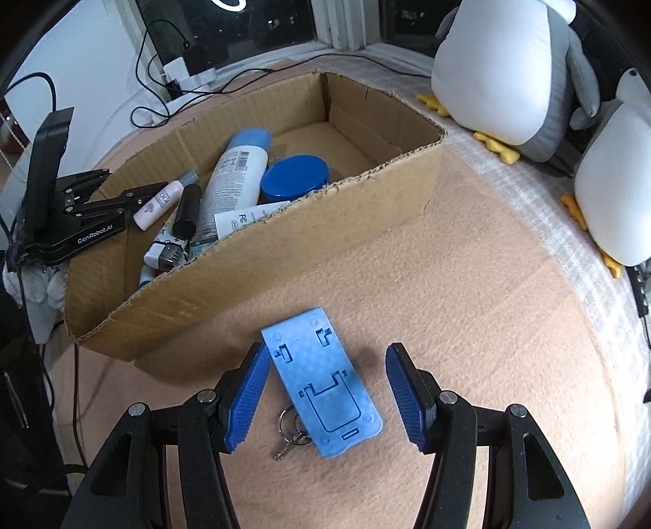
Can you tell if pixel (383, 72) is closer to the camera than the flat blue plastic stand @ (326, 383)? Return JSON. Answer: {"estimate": false}
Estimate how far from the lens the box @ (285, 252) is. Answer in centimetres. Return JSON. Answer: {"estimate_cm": 12}
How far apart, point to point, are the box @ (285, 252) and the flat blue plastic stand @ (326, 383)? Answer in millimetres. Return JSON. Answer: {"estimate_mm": 69}
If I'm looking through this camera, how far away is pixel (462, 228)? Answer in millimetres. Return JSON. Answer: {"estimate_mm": 160}
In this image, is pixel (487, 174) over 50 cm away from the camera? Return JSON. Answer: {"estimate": false}
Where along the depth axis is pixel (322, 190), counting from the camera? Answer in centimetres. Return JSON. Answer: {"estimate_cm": 10}
